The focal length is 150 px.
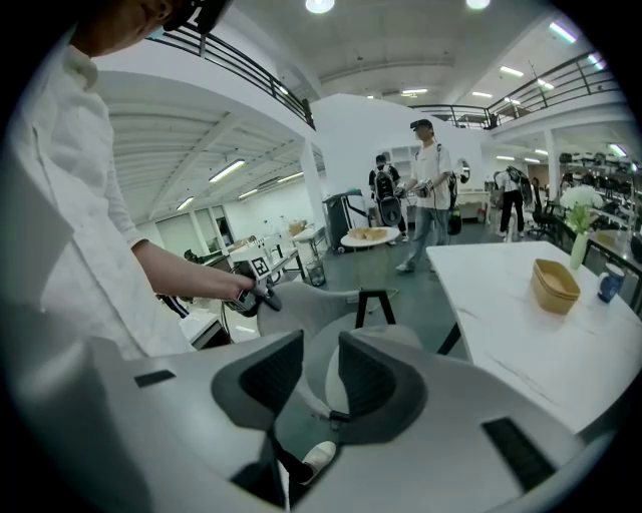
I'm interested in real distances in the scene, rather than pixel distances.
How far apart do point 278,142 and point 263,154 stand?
59.6 centimetres

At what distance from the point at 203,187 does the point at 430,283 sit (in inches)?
226.07

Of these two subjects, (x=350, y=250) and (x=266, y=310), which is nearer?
(x=266, y=310)

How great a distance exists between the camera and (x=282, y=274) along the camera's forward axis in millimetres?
2195

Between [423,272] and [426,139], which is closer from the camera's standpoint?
[426,139]

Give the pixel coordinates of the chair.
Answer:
(311, 300)

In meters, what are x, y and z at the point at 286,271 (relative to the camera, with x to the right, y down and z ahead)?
(-0.573, 0.216, 2.273)

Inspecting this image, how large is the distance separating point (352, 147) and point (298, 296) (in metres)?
3.752

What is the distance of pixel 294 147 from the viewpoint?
121.64 inches

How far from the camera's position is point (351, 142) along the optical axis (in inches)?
118.00

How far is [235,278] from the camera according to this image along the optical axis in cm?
35.7

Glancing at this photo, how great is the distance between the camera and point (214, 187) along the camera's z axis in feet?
12.833

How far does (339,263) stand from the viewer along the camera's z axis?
8.037 feet

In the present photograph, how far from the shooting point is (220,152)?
2.315 m

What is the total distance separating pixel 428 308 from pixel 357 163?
10.862ft

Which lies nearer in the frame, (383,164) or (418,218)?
(418,218)

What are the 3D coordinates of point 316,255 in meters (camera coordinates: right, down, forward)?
(-0.138, -0.018, 2.850)

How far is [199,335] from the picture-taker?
2.609 ft
